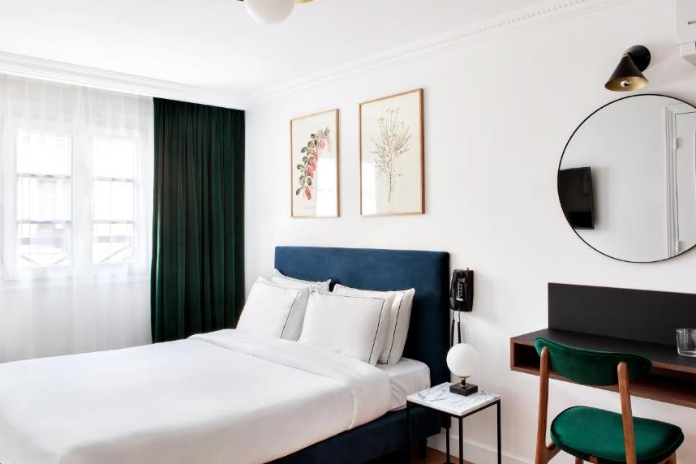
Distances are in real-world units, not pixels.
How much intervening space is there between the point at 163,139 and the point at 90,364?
2048mm

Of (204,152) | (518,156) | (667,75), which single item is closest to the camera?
(667,75)

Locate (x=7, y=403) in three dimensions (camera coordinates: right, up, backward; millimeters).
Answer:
(-1562, -787, -2548)

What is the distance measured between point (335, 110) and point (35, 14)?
196 centimetres

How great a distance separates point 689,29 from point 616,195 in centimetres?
78

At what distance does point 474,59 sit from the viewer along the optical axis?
3191mm

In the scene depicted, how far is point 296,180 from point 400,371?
1.93m

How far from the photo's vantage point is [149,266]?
452cm

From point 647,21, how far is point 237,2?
200 cm

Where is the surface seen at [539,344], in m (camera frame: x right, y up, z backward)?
(0.78, -0.46, -2.21)

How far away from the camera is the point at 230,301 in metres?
4.88

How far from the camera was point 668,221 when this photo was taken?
2436 millimetres

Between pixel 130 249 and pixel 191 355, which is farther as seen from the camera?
pixel 130 249

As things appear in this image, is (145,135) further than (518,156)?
Yes

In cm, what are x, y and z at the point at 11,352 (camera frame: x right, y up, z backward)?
(-236, -84, -389)

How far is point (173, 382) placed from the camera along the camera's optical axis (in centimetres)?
282

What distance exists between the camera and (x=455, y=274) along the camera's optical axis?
321cm

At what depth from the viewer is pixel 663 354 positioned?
7.36 feet

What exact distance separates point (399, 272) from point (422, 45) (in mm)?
1449

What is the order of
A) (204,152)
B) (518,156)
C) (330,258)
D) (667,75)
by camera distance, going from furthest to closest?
(204,152), (330,258), (518,156), (667,75)

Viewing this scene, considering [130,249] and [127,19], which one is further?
[130,249]

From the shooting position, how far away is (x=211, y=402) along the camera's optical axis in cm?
251

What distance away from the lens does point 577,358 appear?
205 cm
